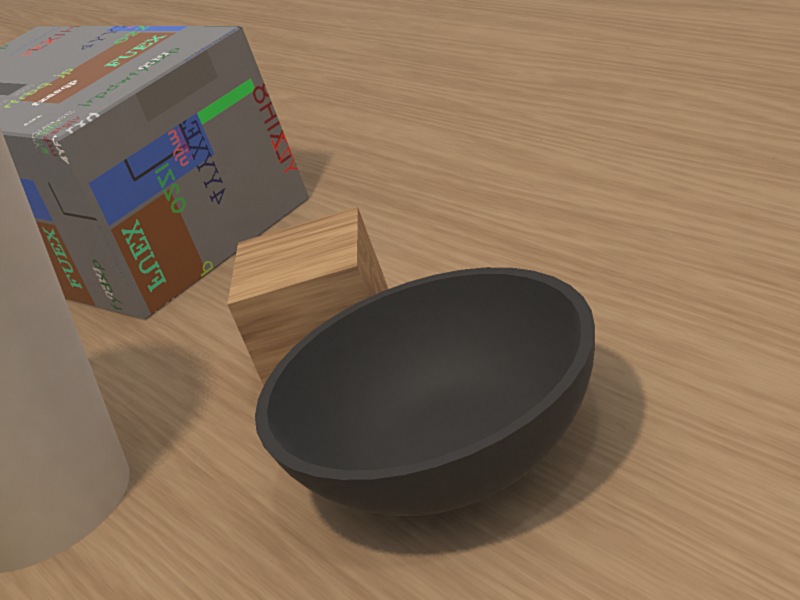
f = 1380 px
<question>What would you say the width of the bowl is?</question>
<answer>75 mm.</answer>
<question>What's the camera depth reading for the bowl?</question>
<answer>344 mm.</answer>
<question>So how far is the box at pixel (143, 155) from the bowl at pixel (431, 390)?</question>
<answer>142 mm.</answer>
